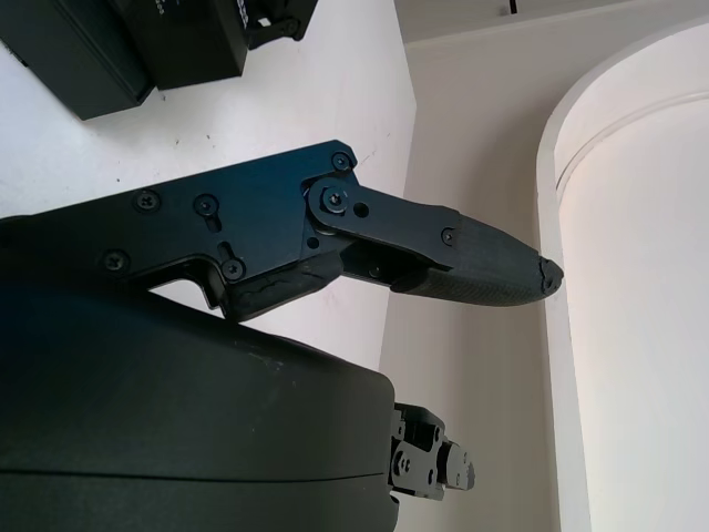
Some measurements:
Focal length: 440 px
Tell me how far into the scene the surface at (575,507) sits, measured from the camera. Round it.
About 0.57 meters
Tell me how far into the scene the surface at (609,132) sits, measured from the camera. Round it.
About 1.01 meters
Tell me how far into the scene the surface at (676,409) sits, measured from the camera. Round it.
About 0.71 meters
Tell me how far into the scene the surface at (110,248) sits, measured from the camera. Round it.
About 0.07 meters
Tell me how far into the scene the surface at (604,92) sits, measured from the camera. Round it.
About 0.94 meters
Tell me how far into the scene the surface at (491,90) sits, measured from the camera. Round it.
About 1.20 meters
